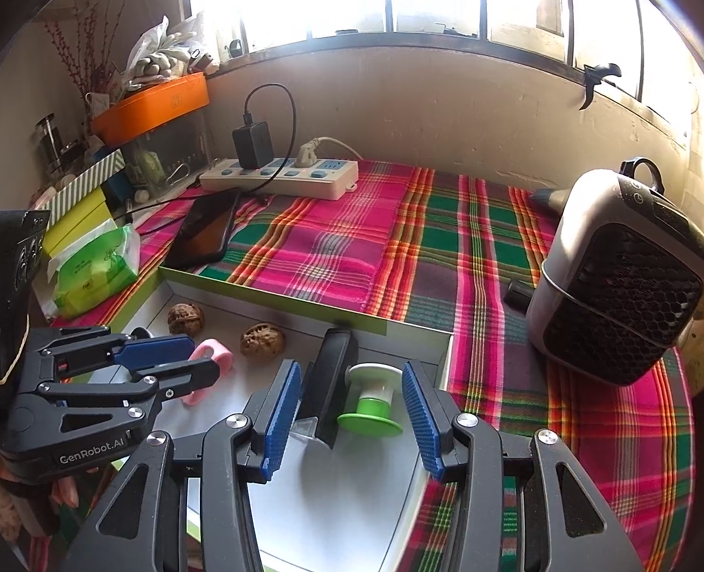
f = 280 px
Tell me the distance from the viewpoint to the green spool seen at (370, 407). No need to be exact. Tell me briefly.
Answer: It's 13 cm away.
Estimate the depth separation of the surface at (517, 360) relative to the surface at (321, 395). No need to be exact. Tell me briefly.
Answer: About 3 cm further away.
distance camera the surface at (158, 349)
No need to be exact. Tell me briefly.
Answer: About 15 cm from the camera.
